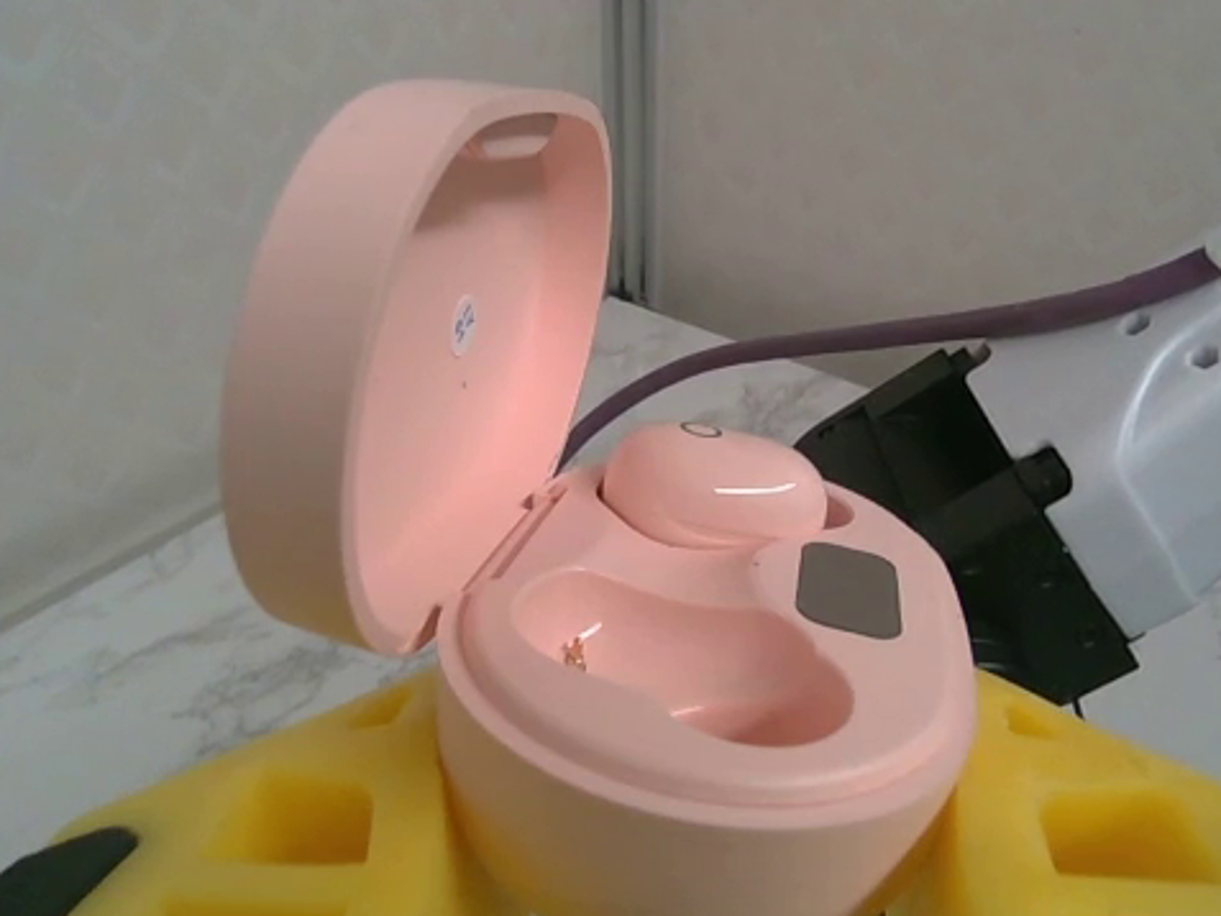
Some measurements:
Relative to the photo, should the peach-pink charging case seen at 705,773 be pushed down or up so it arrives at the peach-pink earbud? up
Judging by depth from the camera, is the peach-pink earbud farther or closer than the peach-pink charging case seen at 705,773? farther
